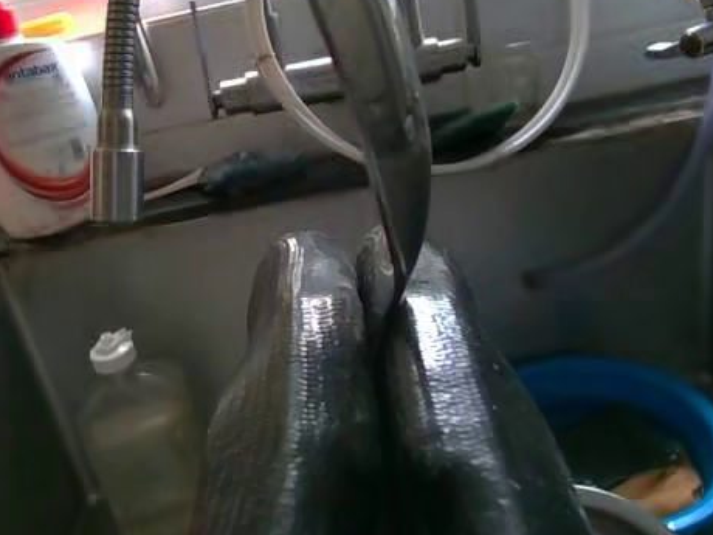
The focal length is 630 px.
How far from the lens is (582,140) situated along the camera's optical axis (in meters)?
0.42

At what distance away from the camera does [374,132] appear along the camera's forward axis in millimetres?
63

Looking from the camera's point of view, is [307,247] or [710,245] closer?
[307,247]

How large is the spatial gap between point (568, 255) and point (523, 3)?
18.0 cm

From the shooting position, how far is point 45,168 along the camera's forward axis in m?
0.40

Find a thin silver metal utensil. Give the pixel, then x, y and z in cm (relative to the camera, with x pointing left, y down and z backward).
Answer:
[344, 39], at (0.1, -2.4, -6.3)

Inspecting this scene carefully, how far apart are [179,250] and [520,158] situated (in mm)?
242

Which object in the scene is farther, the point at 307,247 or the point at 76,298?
the point at 76,298

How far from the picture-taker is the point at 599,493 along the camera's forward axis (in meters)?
0.32

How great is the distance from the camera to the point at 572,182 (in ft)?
1.43

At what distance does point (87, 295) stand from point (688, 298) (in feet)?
1.43

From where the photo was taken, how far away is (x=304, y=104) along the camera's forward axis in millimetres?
389

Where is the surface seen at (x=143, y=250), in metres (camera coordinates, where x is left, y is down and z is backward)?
(0.148, -0.012, -0.415)

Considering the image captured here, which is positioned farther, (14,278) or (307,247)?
(14,278)

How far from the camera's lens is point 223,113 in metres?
0.42

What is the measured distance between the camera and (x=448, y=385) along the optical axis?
0.205 feet

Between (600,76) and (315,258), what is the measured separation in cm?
44.3

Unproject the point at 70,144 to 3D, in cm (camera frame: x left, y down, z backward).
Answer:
(19.7, -8.4, -40.4)
